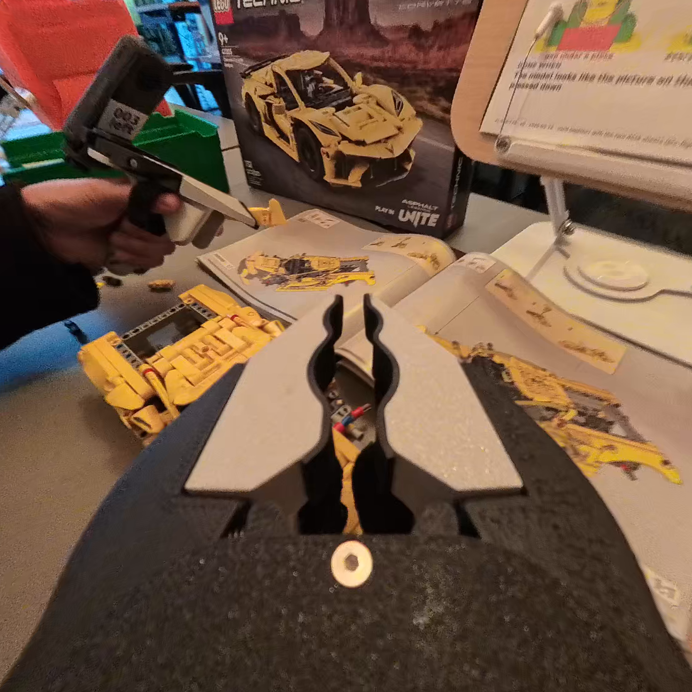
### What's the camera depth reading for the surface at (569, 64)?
228 millimetres

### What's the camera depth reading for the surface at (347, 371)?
285 millimetres

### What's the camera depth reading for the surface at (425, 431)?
75 millimetres

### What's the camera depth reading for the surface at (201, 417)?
81 millimetres

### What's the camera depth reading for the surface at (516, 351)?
270 millimetres

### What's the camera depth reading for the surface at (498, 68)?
263 millimetres

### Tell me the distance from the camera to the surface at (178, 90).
1312 millimetres

